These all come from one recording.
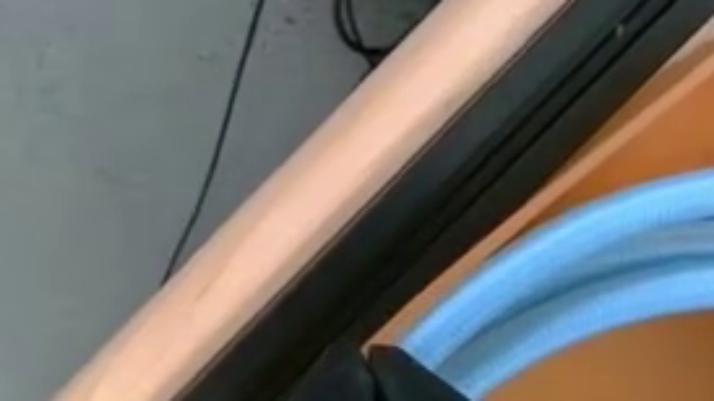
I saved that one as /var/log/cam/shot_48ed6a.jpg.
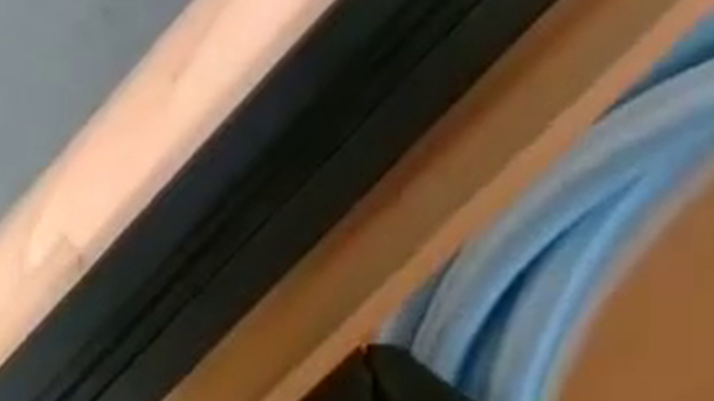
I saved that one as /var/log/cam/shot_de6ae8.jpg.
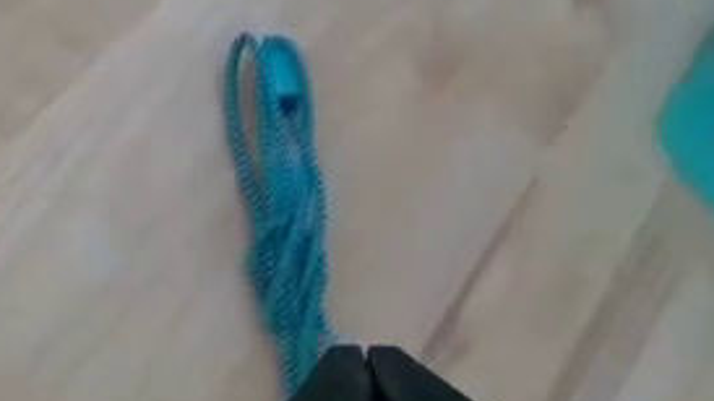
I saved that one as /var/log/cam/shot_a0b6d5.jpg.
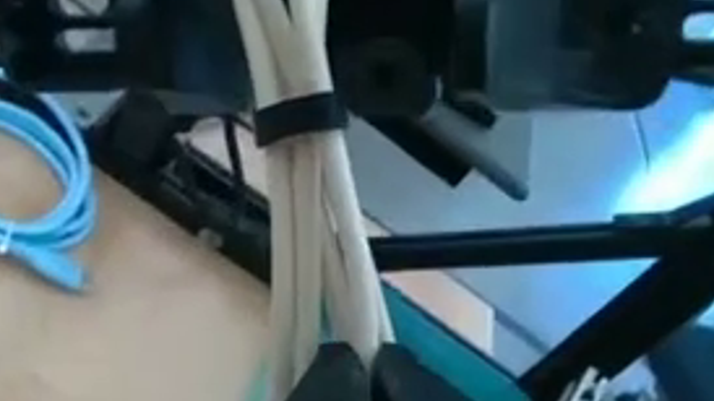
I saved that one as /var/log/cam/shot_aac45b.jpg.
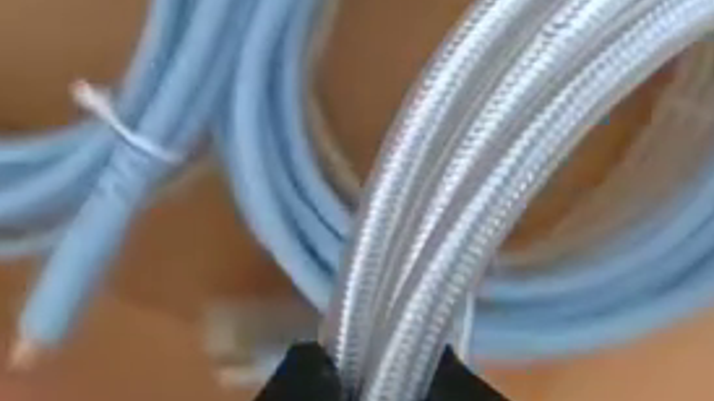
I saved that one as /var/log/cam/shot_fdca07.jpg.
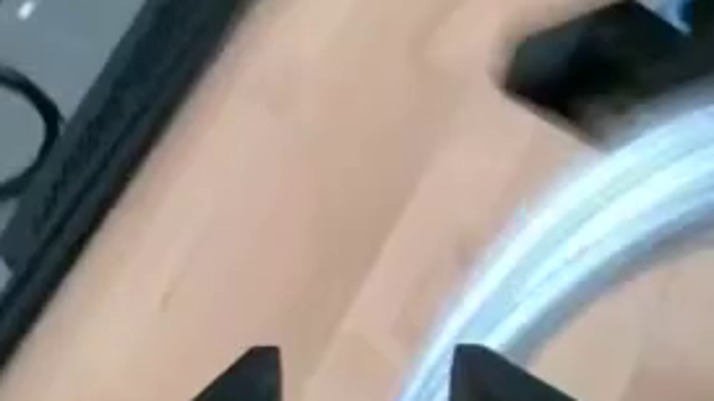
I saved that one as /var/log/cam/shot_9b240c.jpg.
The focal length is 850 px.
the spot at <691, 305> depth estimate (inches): 16.6
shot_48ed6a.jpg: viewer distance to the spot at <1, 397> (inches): 36.6
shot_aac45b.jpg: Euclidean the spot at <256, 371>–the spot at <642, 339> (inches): 10.8
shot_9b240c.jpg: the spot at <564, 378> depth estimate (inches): 16.3
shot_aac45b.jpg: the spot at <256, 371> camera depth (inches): 22.3
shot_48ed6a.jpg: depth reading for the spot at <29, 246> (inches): 36.2
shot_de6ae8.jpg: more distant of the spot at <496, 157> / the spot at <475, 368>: spot at <475, 368>
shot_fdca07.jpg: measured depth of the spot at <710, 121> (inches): 7.8
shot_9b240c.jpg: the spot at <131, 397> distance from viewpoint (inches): 17.2
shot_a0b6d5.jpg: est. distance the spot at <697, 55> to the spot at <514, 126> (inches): 4.1
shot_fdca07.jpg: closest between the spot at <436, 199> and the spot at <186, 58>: spot at <436, 199>
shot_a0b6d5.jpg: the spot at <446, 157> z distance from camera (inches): 12.0
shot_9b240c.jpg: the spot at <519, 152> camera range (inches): 18.7
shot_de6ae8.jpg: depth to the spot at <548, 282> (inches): 4.9
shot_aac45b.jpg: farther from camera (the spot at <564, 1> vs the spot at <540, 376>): spot at <540, 376>
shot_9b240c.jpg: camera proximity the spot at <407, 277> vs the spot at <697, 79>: spot at <697, 79>
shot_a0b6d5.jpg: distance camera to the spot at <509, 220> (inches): 12.2
